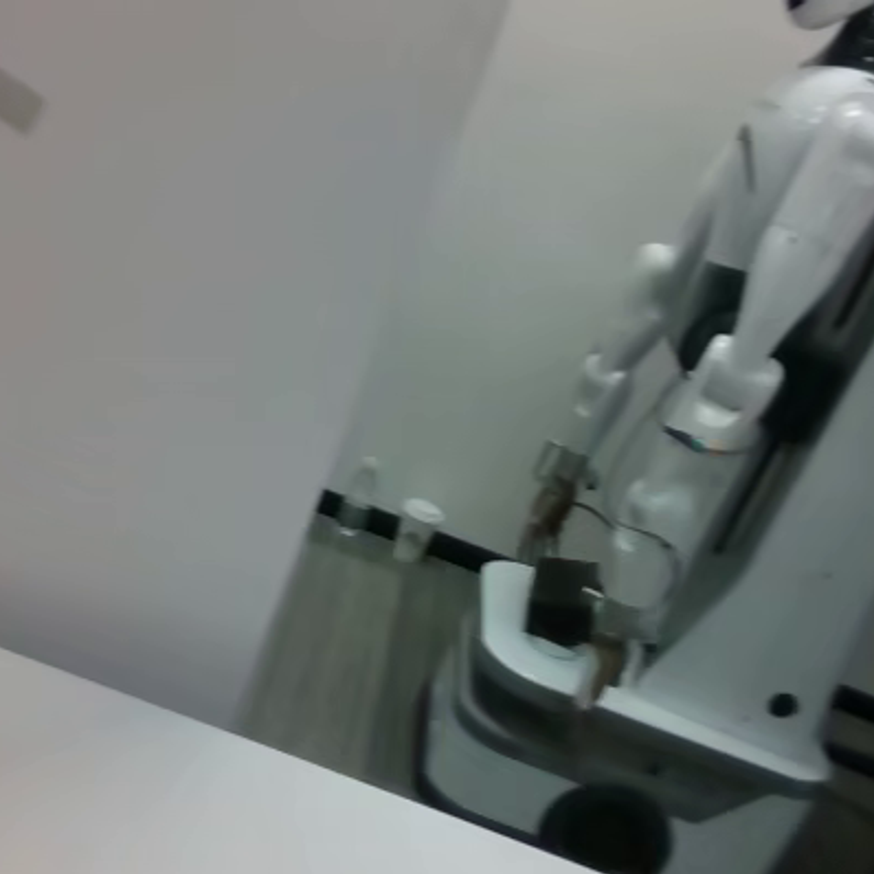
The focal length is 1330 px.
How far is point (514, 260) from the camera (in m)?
2.677
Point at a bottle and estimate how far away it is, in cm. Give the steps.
Location: (359, 499)
Endpoints: (347, 535), (370, 457)
Size in pixels = √((370 − 347)² + (535 − 457)²) = 81 px
Real size ≈ 17.9 cm
Depth = focal length × real size ÷ size in pixels = 1330 × 17.9 ÷ 81 = 293.9 cm
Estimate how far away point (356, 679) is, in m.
2.352
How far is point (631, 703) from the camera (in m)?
2.011
